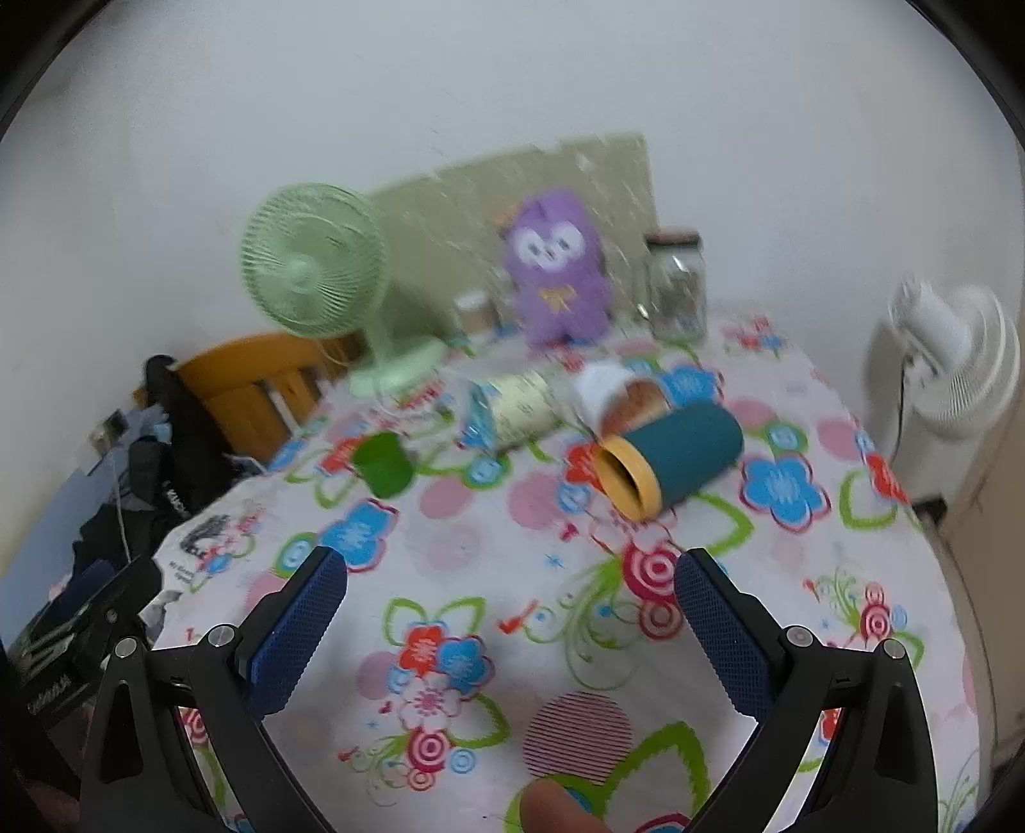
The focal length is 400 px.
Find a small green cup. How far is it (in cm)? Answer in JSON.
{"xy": [382, 461], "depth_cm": 34.3}
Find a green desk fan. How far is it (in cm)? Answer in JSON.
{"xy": [314, 252], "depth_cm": 39.1}
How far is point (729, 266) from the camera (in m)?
0.512
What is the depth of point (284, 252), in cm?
38.8
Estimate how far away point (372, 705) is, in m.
0.202
